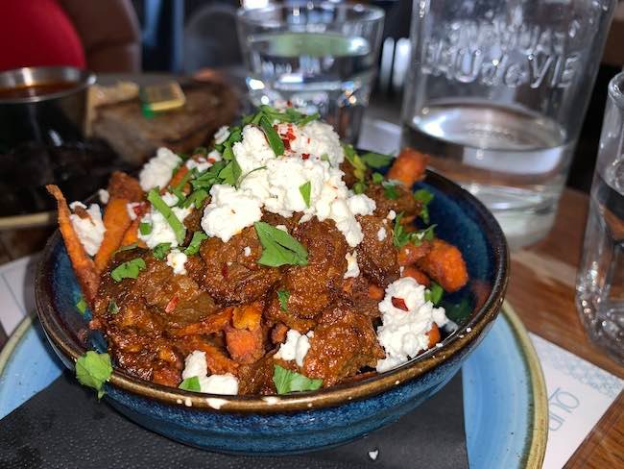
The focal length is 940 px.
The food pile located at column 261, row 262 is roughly 6.0 in across.
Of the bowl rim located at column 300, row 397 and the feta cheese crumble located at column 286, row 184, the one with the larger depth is the feta cheese crumble.
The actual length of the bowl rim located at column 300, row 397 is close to 6.1 in.
